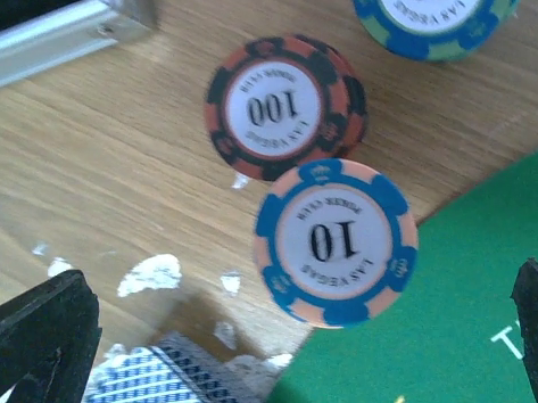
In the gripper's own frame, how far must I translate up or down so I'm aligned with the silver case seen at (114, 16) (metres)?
It's 0.044 metres up in the gripper's frame.
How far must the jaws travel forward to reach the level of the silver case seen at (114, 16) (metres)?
0.079 metres or so.
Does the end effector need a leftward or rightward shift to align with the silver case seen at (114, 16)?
I'd say left.
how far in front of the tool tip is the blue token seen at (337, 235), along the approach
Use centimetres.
Roughly 1.5 centimetres.
